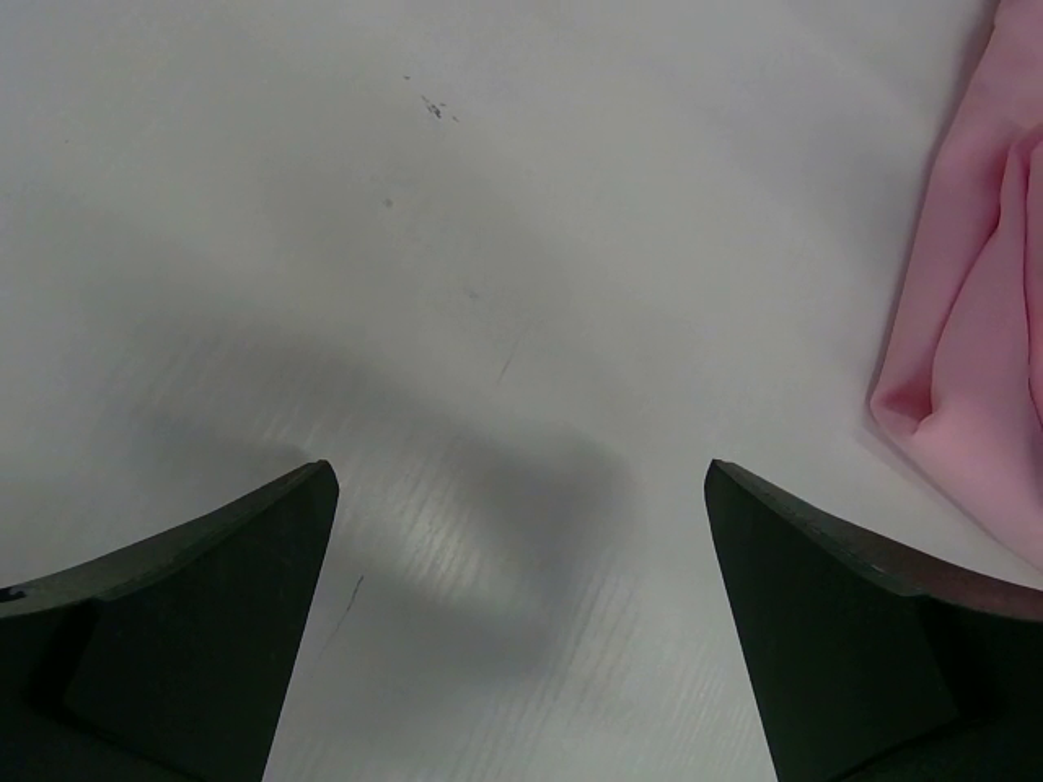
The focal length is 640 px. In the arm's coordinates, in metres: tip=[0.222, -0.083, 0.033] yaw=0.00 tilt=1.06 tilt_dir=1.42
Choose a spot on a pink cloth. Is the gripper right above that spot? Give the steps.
Pink cloth: pixel (957, 398)
Going straight down, the gripper lands at: (491, 478)
Offset right in the image ≈ 0.145 m
Offset up in the image ≈ 0.026 m
Image right, in the arm's axes = (cos(yaw), sin(yaw)) = (cos(0.00), sin(0.00)) = (1.000, 0.000)
Image up, in the arm's axes = (-sin(yaw), cos(yaw)) = (0.000, 1.000)
Move = offset right · image right + offset up · image up = 0.145 · (1.000, 0.000) + 0.026 · (0.000, 1.000) = (0.145, 0.026) m
Target = tip + move = (0.222, -0.083) + (0.145, 0.026) = (0.367, -0.057) m
Distance to move = √(0.145² + 0.026²) = 0.147 m
Lined up (within 0.02 m)? 0.147 ≥ 0.02, so no
